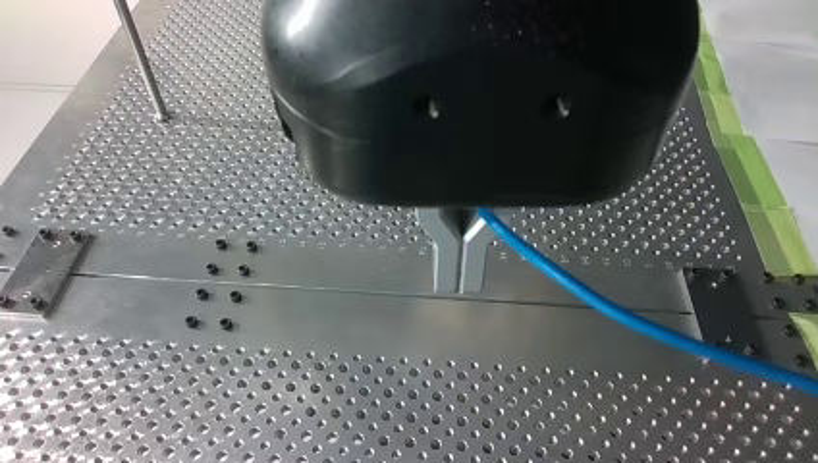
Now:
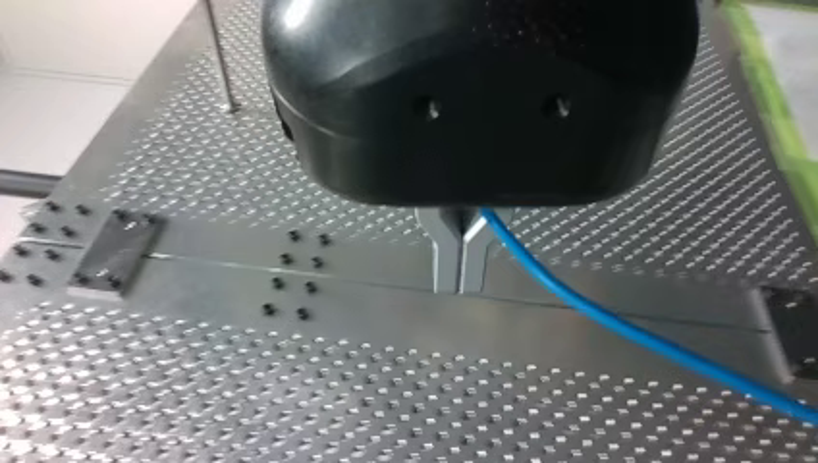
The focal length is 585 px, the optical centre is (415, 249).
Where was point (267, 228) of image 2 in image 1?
[195, 238]
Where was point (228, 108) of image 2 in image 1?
[160, 117]
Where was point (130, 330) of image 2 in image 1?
[52, 351]
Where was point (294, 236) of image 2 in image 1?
[221, 245]
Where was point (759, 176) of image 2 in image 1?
[693, 155]
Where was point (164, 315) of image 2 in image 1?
[87, 334]
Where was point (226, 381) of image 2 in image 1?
[149, 396]
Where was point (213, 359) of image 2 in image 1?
[137, 376]
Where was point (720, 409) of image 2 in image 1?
[641, 395]
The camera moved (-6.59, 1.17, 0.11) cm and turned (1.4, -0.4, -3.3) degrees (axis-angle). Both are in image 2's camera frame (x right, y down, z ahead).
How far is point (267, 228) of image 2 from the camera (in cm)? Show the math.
Match in image 1: (195, 238)
Lens distortion: small
With the camera's turn undone = (195, 238) rotated by (-1.4, 0.4, 3.3) degrees = (200, 240)
Shift in x = 200 - 267 = -67 px
Pixels from centre = 200 - 415 = -215 px
Depth = (focal length · move right - pixels from centre · move ahead) / shift = (585 · (-6.59) - (-215) · 0.11) / (-67) = (-3855.15 - (-23.65)) / (-67) = -3831.5 / (-67) = 57.2 cm
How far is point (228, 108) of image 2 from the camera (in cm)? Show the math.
Match in image 1: (160, 117)
Lens distortion: small
With the camera's turn undone = (160, 117) rotated by (-1.4, 0.4, 3.3) degrees = (174, 118)
Shift in x = 174 - 228 = -54 px
Pixels from centre = 174 - 415 = -241 px
Depth = (focal length · move right - pixels from centre · move ahead) / shift = (585 · (-6.59) - (-241) · 0.11) / (-54) = (-3855.15 - (-26.51)) / (-54) = -3828.64 / (-54) = 70.9 cm
